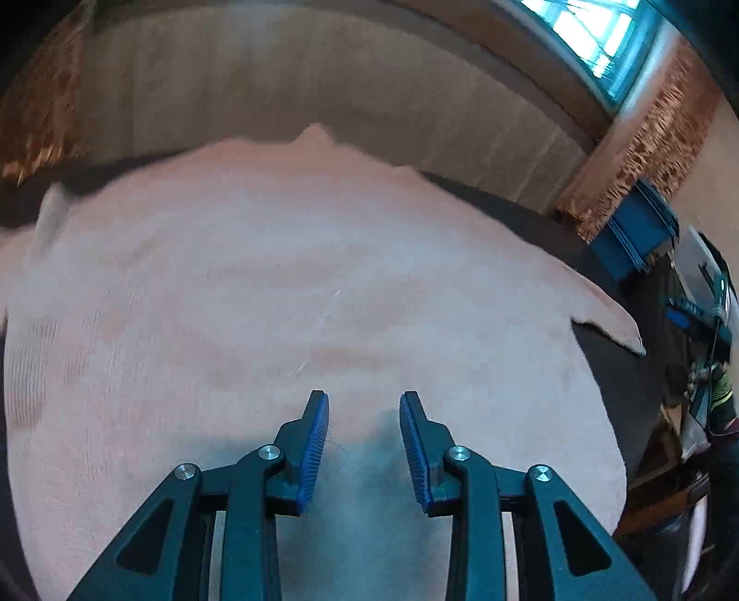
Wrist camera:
**Question:** If I'm looking through this camera, how far away is point column 420, row 152, in cm?
**Answer:** 53.3 centimetres

**Question:** If I'm looking through this camera, how far away is point column 166, row 385, in cm?
**Answer:** 12.0 centimetres

**Question:** If I'm looking through this camera, how far away is point column 415, row 121, in cm?
**Answer:** 47.0 centimetres

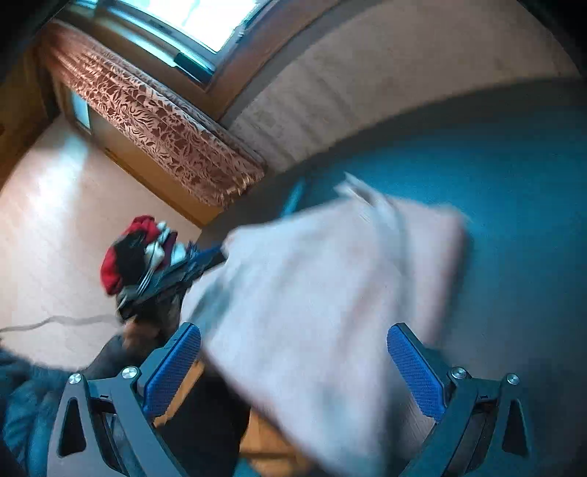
**Question:** If I'm looking through this camera, how far away is point column 122, row 215, in cm?
**Answer:** 145.6 centimetres

**Question:** If I'm looking through this camera, how far away is point column 175, row 108, in cm?
**Answer:** 59.7 centimetres

**Question:** If I'm looking through this camera, how far away is point column 155, row 318, in cm?
**Answer:** 27.2 centimetres

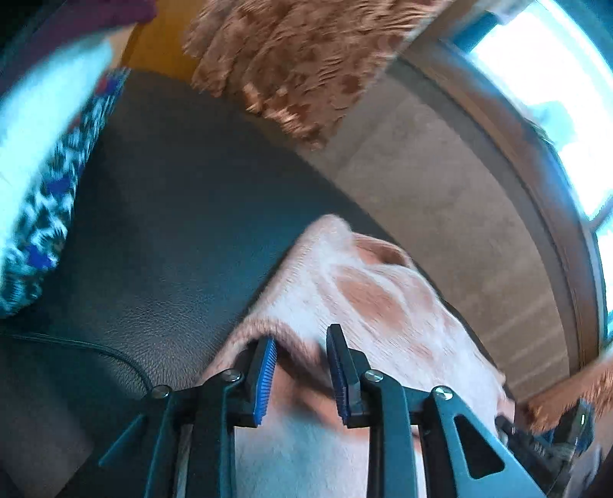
**Question:** If I'm looking through this camera, how far away is point column 284, row 290, in cm?
**Answer:** 13.8 centimetres

**Question:** If I'm looking through this camera, how far away is point column 433, row 225, in cm?
**Answer:** 52.7 centimetres

**Question:** If I'm looking through this camera, how far away is point column 375, row 157, in cm?
**Answer:** 50.4 centimetres

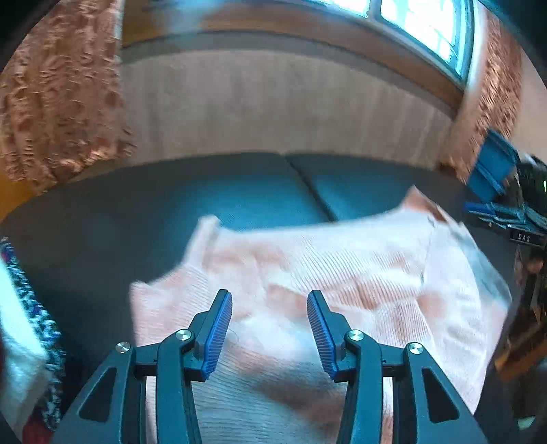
**Question:** If I'm looking through this camera, how far away is point column 350, row 115, in cm?
**Answer:** 60.9 centimetres

**Question:** If I'm looking through this camera, how far away is point column 397, row 134, in cm?
**Answer:** 66.6 centimetres

**Question:** If I'm looking through this camera, how far away is point column 321, row 169, in cm?
**Answer:** 41.4 centimetres

